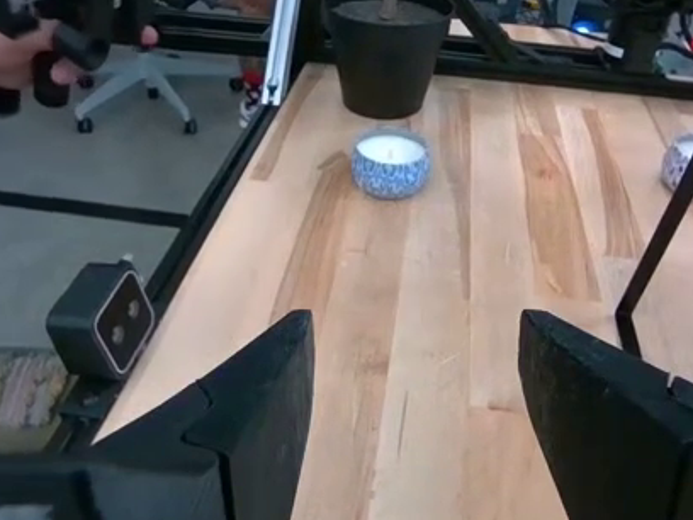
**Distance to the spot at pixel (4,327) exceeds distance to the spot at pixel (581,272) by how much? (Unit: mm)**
The gap is 983 millimetres.

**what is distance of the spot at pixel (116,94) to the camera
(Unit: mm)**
Close to 2204 millimetres.

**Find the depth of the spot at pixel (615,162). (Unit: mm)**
Roughly 479 millimetres.

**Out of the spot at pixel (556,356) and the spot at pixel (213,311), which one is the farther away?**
Looks like the spot at pixel (213,311).

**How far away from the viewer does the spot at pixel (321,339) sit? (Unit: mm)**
Roughly 330 millimetres from the viewpoint.

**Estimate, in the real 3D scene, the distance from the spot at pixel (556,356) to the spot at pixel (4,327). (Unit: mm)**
The distance is about 1530 millimetres.

